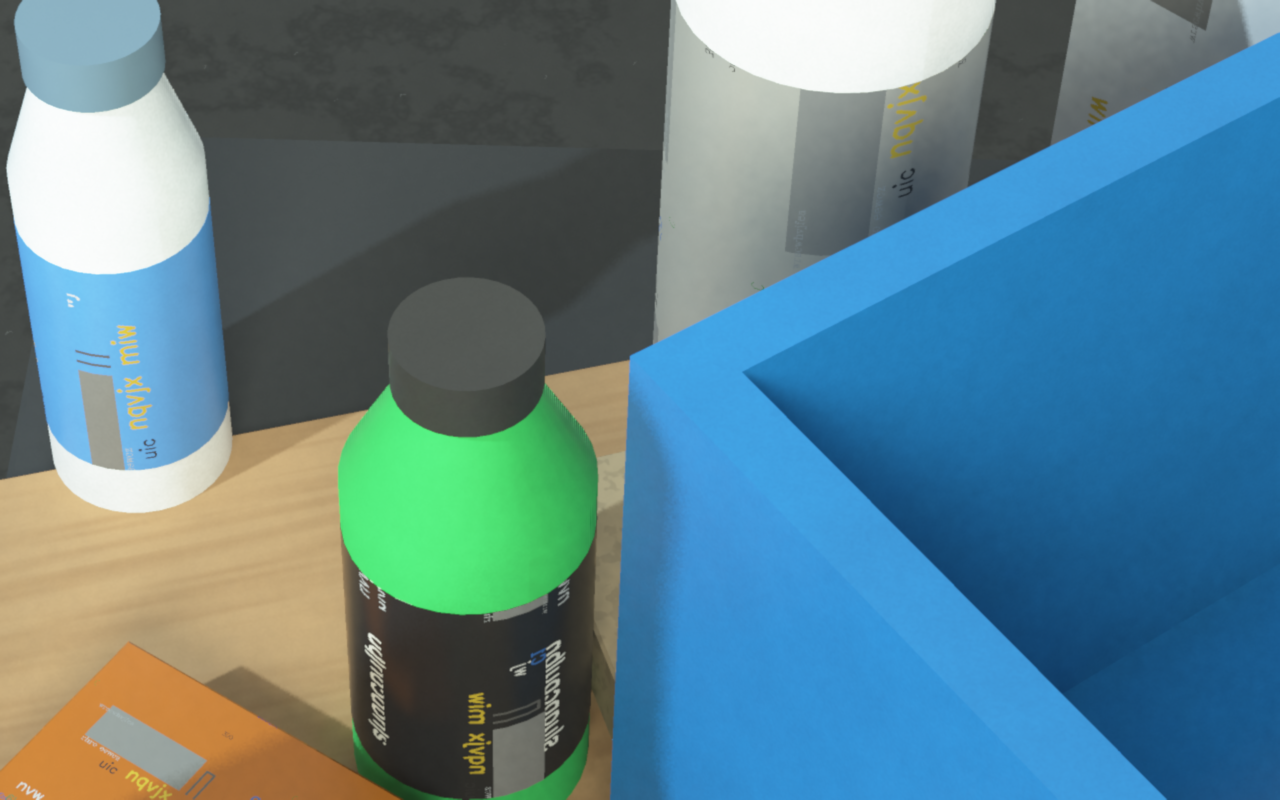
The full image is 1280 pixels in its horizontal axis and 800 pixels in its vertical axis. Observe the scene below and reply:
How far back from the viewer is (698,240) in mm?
680

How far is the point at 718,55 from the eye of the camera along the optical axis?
2.093ft

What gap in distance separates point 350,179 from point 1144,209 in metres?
0.288

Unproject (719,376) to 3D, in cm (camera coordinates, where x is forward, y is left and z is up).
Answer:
(52.1, -1.4, 0.4)

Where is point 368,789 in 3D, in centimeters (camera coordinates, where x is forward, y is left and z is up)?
(63.4, 5.6, -8.1)

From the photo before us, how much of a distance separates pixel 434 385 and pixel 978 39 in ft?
0.492

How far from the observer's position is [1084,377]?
0.598 meters

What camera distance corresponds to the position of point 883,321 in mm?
539

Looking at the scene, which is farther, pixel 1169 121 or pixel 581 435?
pixel 581 435

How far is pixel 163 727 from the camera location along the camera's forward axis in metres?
0.643

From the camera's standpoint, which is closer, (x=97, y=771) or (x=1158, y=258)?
(x=1158, y=258)

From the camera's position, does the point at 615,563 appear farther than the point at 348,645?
Yes

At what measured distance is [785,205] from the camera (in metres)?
0.656

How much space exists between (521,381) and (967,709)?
134 millimetres

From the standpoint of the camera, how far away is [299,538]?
71.4 cm

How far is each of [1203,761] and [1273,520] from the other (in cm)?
6.0

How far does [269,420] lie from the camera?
29.24 inches
